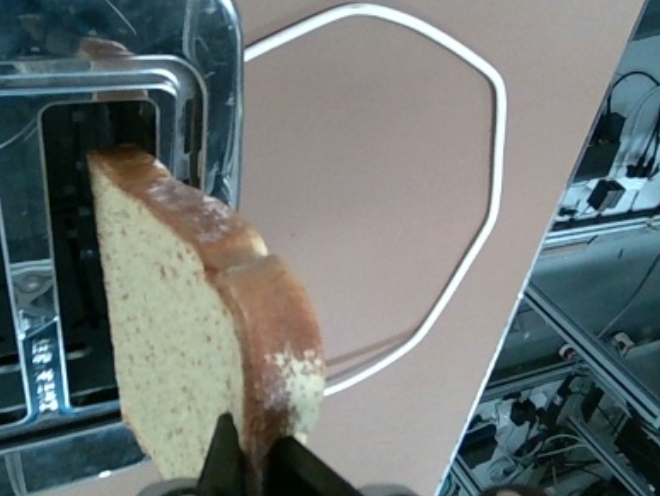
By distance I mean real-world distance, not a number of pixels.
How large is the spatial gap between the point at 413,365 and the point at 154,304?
0.525 metres

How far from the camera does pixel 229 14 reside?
0.680 ft

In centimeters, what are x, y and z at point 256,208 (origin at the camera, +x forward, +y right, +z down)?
(48.4, -5.4, -2.9)

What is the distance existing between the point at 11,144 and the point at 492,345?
0.619 m

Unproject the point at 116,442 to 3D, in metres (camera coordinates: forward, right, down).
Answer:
(0.294, -0.095, 0.086)

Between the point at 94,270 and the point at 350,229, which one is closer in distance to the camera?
the point at 94,270

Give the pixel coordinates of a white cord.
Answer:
(498, 161)

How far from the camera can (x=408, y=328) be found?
0.649 metres

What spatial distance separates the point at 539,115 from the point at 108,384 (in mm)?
420

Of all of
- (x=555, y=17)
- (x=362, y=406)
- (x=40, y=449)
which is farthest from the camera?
(x=362, y=406)

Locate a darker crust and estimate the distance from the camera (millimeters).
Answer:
(280,334), 144 millimeters

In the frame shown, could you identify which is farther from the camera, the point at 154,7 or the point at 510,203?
the point at 510,203

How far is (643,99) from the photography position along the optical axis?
5.295ft

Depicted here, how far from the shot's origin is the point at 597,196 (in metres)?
1.745

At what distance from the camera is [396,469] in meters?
0.806

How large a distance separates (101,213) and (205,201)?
5.8 cm

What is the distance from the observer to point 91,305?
0.843 feet

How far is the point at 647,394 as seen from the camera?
4.438ft

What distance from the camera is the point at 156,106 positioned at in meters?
0.213
